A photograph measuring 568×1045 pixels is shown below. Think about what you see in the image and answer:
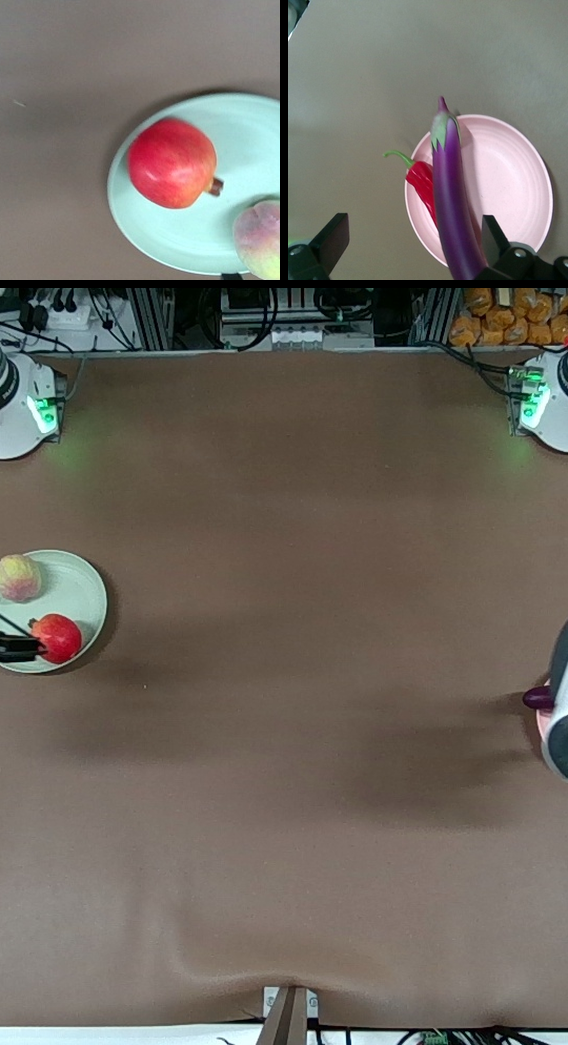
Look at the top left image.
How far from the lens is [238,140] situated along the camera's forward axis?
38.9 centimetres

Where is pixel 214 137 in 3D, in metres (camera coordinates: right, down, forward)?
(0.071, -0.003, 0.389)

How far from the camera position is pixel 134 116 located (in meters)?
0.390

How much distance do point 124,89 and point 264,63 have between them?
0.414 ft

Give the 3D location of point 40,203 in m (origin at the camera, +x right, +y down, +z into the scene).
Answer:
(-0.112, 0.072, 0.454)

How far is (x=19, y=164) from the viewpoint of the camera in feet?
1.403

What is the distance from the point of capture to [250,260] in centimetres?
39.1

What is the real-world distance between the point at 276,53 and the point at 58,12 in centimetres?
19.0

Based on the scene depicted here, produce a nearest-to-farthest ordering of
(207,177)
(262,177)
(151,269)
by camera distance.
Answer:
(207,177), (262,177), (151,269)

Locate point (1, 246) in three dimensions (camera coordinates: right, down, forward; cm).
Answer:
(-17.2, 13.2, 49.5)

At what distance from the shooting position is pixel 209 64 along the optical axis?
1.175 feet

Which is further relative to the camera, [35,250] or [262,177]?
[35,250]

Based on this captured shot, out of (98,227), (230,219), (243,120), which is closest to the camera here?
(243,120)

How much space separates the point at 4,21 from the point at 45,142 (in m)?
0.127

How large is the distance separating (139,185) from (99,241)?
0.523ft

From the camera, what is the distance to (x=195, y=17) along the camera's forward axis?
33.7cm

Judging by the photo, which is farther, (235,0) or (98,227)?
(98,227)

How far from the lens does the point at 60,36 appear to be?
352mm

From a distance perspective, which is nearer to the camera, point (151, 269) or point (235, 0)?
point (235, 0)

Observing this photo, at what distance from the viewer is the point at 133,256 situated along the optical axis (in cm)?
48.9

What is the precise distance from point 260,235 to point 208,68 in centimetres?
16.4

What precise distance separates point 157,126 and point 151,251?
0.162 m

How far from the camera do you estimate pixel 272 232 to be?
37.8 cm
